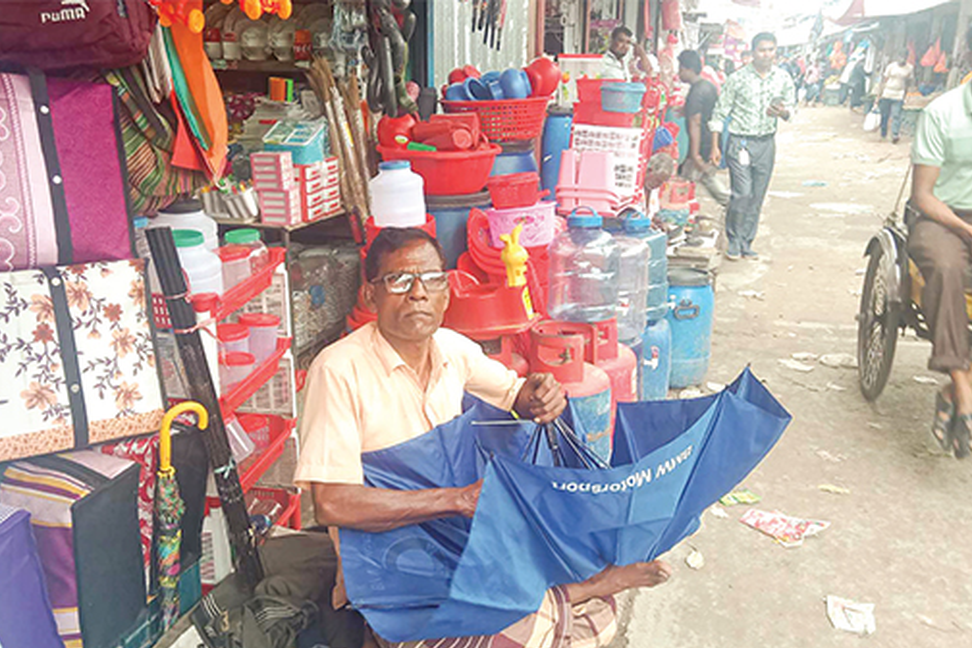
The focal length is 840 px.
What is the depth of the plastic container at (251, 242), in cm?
332.0
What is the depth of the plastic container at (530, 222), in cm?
439.1
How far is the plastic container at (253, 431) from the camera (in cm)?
351.4
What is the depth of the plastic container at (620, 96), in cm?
541.8
